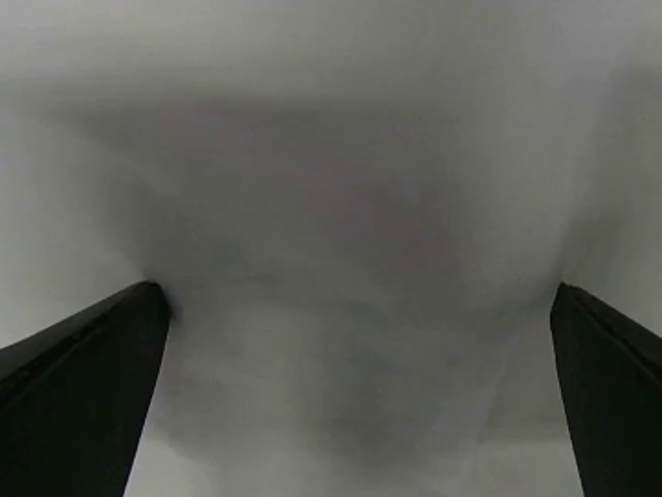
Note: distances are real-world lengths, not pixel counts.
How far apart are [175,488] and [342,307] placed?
80mm

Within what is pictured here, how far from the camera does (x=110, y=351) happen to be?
0.125 metres

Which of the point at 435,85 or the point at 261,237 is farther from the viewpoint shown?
the point at 261,237

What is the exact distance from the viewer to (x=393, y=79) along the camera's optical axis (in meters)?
0.121

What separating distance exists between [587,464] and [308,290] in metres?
0.064

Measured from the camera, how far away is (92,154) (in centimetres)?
13.3

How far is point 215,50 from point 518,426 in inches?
4.58

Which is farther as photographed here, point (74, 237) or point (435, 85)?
point (74, 237)

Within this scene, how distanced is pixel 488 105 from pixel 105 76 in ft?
0.216

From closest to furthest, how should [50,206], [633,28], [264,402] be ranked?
[633,28], [50,206], [264,402]

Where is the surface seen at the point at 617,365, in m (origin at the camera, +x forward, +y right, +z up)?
(0.108, 0.044, -0.018)

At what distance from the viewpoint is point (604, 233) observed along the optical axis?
5.48 inches

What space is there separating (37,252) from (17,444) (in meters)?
0.062

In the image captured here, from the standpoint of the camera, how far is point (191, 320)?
0.518 ft

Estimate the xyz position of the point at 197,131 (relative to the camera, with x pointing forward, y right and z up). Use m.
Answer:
(0.129, -0.024, 0.021)

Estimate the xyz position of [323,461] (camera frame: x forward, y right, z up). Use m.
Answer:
(0.187, -0.002, -0.055)

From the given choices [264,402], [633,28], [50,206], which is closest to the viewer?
[633,28]

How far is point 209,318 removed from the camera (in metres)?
0.157

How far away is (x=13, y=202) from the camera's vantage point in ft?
0.461

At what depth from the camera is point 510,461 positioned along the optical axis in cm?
18.6

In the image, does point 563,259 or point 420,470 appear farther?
point 420,470

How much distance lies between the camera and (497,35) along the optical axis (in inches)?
4.55

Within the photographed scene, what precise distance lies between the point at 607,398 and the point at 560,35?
2.35 inches
